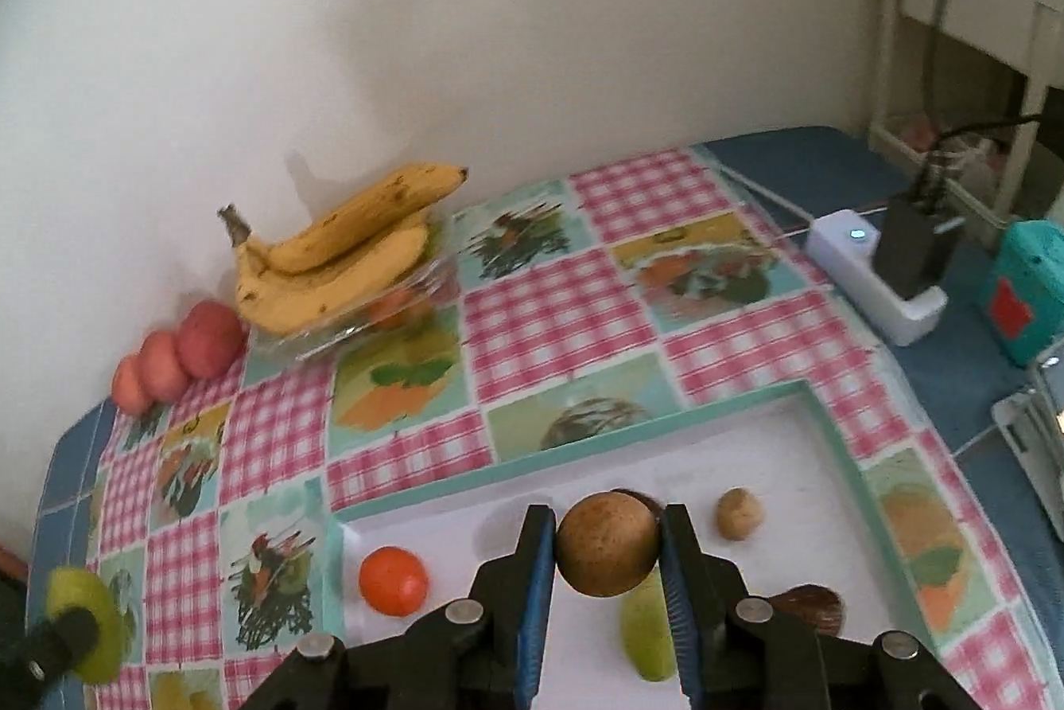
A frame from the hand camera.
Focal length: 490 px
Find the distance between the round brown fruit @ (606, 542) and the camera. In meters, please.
0.102 m
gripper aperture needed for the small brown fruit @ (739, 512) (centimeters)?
2.5 cm
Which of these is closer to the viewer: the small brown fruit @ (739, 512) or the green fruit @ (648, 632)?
The green fruit
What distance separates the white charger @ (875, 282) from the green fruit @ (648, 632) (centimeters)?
26.3 cm
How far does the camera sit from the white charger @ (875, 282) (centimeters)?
28.9 cm
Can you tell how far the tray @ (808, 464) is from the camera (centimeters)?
25.3 cm
